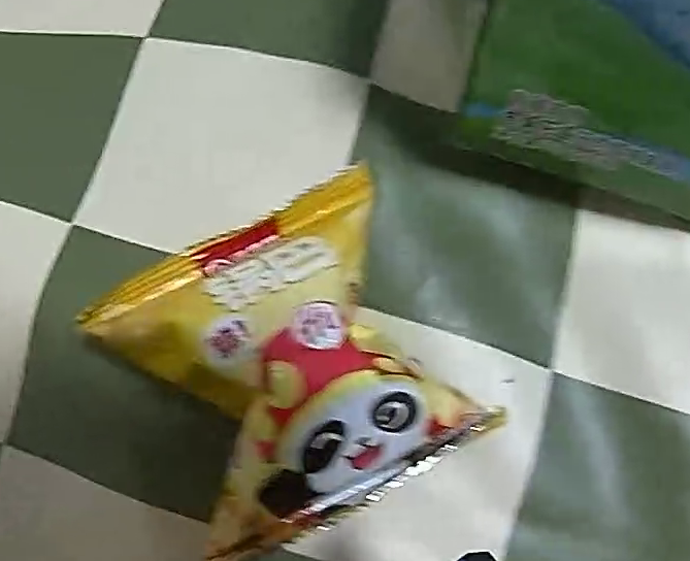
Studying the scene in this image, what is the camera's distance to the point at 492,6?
142mm

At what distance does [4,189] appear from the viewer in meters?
0.19

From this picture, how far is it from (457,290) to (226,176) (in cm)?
7.7

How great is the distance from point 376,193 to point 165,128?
0.231ft

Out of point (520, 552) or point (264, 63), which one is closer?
point (520, 552)

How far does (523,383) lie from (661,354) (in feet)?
0.16

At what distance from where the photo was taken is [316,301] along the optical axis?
0.16 m

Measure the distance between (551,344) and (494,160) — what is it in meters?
0.06

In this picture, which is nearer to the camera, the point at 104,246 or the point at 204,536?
the point at 204,536

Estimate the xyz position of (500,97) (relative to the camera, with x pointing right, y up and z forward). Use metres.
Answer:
(0.045, 0.052, 0.170)

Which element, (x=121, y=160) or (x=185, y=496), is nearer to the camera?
(x=185, y=496)

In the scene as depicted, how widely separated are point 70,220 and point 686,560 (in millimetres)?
218

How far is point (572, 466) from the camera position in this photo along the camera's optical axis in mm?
169

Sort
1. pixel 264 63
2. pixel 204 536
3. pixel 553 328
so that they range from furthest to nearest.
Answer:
pixel 264 63
pixel 553 328
pixel 204 536

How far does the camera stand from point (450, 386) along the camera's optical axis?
174mm

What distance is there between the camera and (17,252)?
0.18 meters

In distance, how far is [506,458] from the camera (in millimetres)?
169

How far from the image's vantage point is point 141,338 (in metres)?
0.16

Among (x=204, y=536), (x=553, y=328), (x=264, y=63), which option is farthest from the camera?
(x=264, y=63)

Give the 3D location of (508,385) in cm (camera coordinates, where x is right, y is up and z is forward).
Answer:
(4.7, -2.8, 17.5)

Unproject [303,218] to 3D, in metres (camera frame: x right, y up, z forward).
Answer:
(-0.011, 0.017, 0.173)

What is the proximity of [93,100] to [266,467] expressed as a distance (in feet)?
0.44

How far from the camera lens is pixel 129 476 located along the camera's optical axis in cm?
16.2
